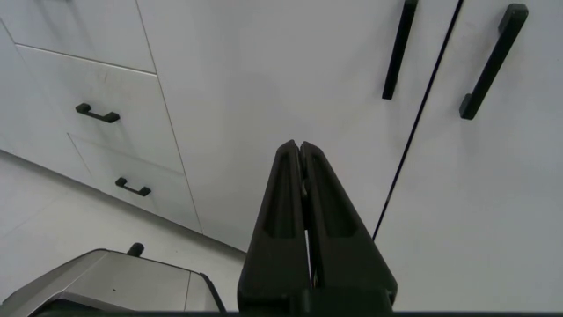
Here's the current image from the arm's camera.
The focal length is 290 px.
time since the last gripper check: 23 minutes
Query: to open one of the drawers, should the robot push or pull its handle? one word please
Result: pull
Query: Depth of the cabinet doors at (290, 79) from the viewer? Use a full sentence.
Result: From the viewpoint of this photo, the cabinet doors at (290, 79) are 370 mm away.
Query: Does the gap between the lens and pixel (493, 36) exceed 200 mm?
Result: Yes
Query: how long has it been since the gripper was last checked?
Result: 23 minutes
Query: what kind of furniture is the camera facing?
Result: white cabinets and drawers
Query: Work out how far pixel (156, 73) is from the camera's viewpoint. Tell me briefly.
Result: By my estimate, pixel (156, 73) is 454 mm from the camera.
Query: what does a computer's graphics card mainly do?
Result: renders images for the screen
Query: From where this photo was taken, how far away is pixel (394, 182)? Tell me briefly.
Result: The camera sees pixel (394, 182) at a depth of 387 mm.
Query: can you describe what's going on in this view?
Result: the camera is tilted and looking at white cabinets and drawers with dark handles. dark gripper fingers stick up from the bottom edge, and a rounded grey and black object sits in the lower left corner. everything in front of the gripper looks closed.
